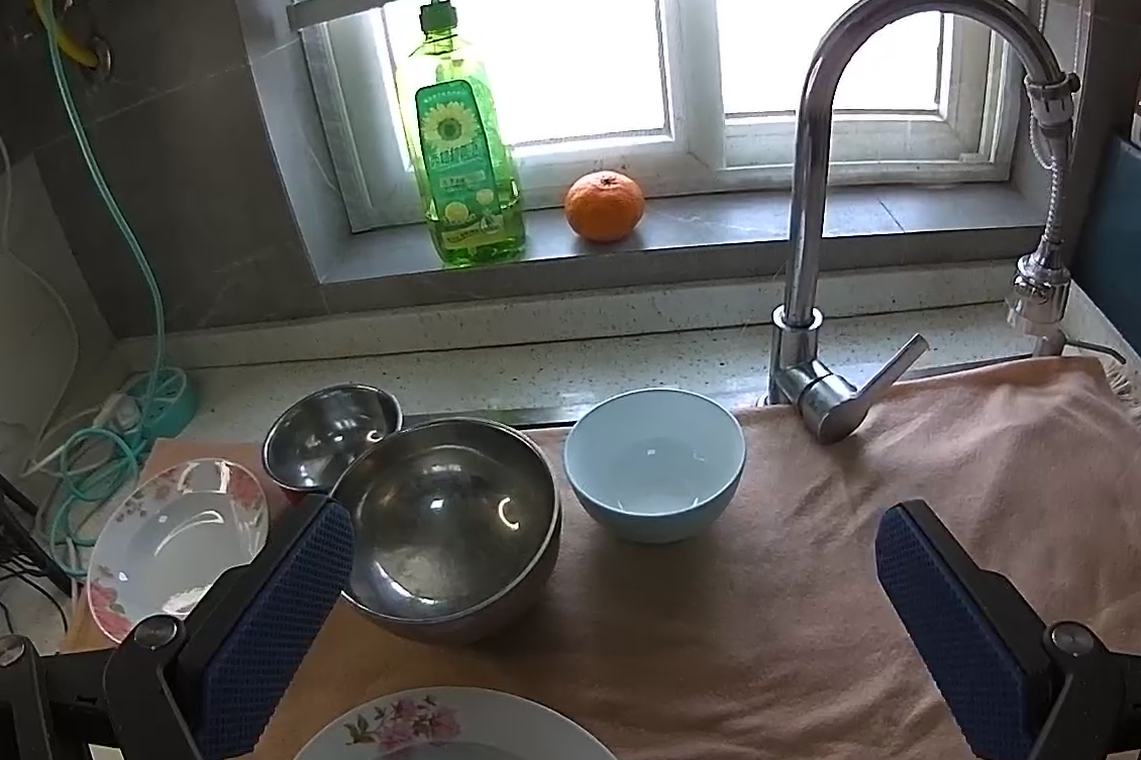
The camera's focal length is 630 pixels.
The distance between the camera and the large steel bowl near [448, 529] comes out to 36.2 cm.
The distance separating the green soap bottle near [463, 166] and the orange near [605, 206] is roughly 13.5 cm.
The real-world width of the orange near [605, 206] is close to 7.6 cm.
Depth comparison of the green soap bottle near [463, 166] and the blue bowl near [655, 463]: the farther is the green soap bottle.
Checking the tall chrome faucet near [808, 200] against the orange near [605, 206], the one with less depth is the tall chrome faucet.
